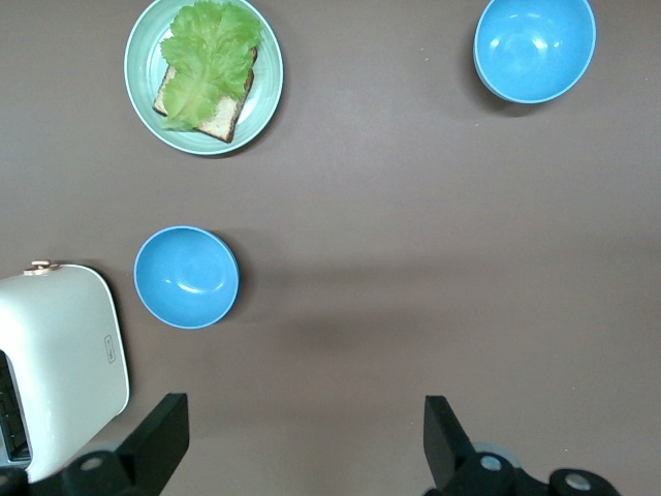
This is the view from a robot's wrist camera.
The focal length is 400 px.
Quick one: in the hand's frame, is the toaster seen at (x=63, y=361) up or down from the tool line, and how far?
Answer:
Down by 86 millimetres.
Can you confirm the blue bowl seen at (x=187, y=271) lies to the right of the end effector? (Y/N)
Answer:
N.
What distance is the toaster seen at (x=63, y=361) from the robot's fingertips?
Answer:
418 millimetres.
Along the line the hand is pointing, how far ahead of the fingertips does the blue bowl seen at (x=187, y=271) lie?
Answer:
384 millimetres.
